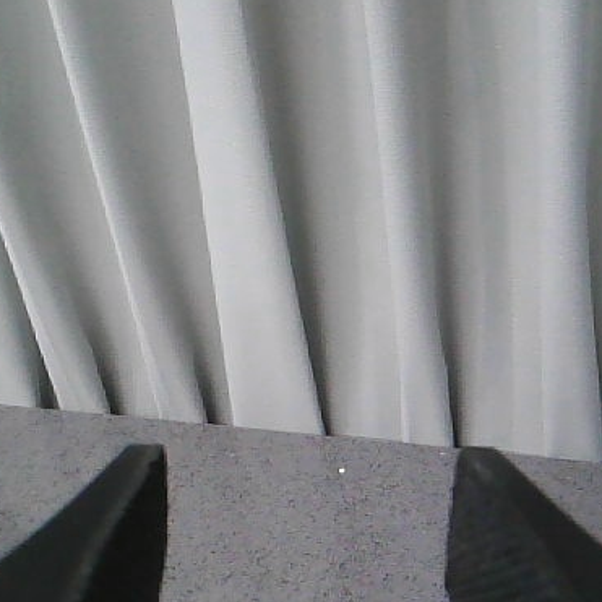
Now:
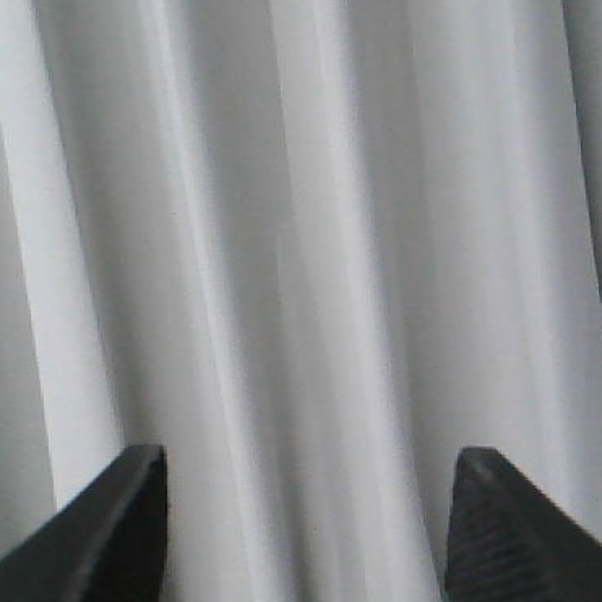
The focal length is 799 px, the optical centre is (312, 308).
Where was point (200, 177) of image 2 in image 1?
out of view
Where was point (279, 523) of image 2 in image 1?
[426, 245]
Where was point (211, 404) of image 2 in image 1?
[362, 112]
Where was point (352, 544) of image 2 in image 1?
[503, 274]
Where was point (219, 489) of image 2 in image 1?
[365, 205]
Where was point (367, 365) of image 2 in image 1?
[547, 71]
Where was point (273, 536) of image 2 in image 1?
[418, 257]
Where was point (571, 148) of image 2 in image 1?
out of view
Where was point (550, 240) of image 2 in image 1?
out of view
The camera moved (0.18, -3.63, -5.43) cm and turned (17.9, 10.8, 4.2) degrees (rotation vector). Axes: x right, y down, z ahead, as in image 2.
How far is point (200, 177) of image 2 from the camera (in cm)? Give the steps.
Match in image 1: out of view, so can't triangulate
Depth ≈ 62.8 cm
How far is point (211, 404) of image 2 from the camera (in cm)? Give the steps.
Match in image 1: (362, 112)
Lens distortion: small
Corrected for the turn = (362, 112) rotated by (-17.9, -10.8, -4.2) degrees = (205, 368)
Parallax in y = 368 - 404 = -36 px
Pixels from centre = 368 - 308 = 60 px
Depth = (focal length × move down - pixels from centre × move ahead) / parallax = (799 × (-3.63) - 60 × (-5.43)) / (-36) = (-2900.37 - (-325.8)) / (-36) = -2574.57 / (-36) = 71.5 cm
